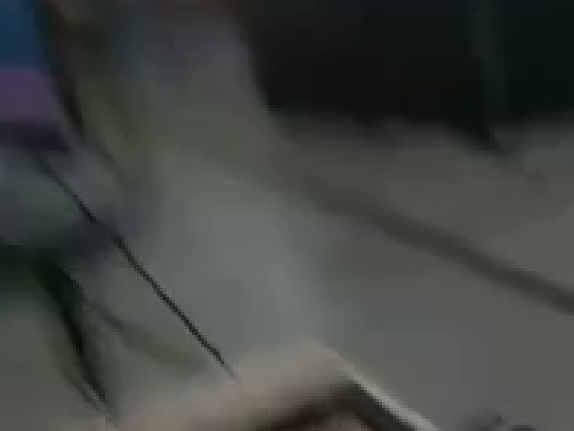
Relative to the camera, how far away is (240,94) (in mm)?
5599

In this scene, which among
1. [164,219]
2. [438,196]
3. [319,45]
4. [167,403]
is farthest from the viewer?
[319,45]

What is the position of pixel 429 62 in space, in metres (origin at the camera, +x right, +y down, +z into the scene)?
(0.683, -0.721, 4.498)

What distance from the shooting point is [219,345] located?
118.25 inches

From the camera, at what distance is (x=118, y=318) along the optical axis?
10.995ft

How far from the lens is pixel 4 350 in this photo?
3.024 meters

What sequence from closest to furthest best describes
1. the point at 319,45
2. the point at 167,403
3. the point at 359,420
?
1. the point at 359,420
2. the point at 167,403
3. the point at 319,45

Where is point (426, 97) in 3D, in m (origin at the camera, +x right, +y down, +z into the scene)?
(0.685, -0.570, 4.601)

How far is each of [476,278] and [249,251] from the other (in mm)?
971

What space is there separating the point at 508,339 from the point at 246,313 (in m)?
0.917

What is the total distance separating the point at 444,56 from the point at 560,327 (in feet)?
6.642

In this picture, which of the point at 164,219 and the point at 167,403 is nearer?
the point at 167,403

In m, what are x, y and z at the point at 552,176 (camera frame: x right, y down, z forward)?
(1.139, -0.177, 3.967)

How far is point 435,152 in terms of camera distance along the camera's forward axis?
4.601 m

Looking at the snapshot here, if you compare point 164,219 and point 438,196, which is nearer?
point 438,196

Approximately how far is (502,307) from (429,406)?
0.607m

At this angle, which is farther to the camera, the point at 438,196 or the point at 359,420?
the point at 438,196

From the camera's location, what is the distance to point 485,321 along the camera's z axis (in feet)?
9.335

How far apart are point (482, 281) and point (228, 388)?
2.287m

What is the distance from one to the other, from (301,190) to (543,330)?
5.934 ft

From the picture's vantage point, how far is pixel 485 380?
2527 mm

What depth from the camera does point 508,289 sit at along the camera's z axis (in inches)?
119.65

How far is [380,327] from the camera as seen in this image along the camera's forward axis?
9.614ft
